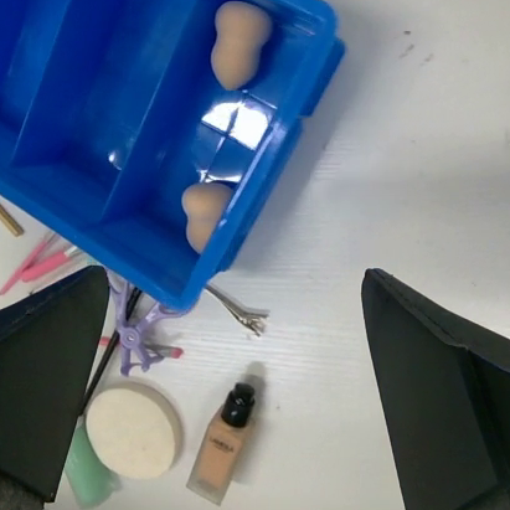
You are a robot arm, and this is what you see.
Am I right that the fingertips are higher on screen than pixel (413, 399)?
yes
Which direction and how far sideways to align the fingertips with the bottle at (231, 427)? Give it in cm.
1.0 centimetres left
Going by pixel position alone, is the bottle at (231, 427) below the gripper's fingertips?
yes
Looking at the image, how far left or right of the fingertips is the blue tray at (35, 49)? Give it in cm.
17.4 centimetres left
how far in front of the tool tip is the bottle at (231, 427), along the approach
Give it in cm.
3.4 centimetres
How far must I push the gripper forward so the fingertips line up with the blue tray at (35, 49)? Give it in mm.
278 millimetres
